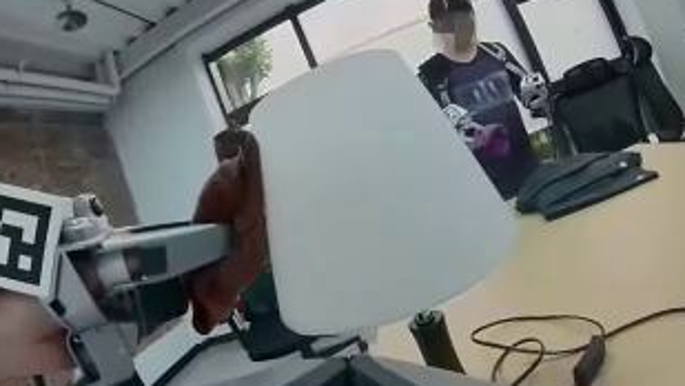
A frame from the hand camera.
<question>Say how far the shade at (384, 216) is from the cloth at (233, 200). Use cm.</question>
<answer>12.2 cm.</answer>
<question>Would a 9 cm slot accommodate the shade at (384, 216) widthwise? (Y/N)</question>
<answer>N.</answer>
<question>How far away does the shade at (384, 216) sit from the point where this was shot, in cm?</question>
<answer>20.0 cm.</answer>
